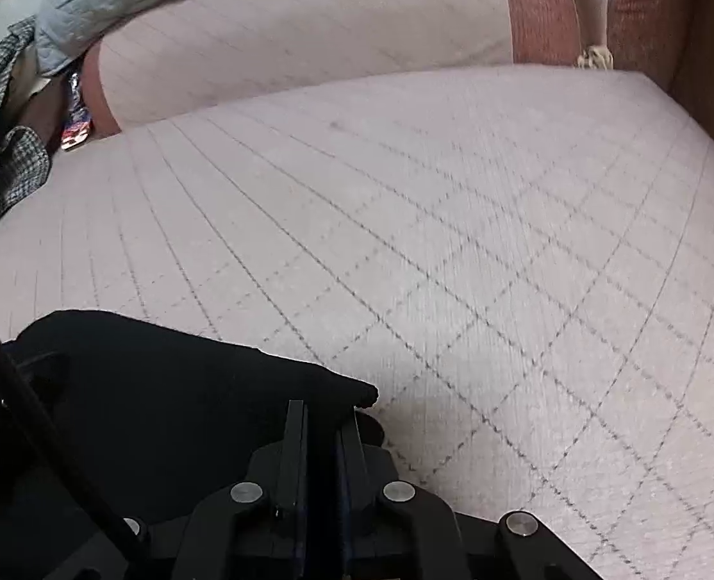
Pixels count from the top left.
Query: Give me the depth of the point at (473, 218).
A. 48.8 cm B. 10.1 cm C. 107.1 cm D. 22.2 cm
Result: D.
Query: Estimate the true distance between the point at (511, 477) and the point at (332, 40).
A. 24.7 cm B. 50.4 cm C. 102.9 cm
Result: B.
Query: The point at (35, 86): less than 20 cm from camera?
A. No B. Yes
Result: A.
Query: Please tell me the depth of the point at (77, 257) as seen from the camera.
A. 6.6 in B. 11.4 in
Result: B.
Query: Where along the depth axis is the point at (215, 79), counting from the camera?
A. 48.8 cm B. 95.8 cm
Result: A.
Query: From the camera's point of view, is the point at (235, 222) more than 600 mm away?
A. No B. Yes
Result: A.
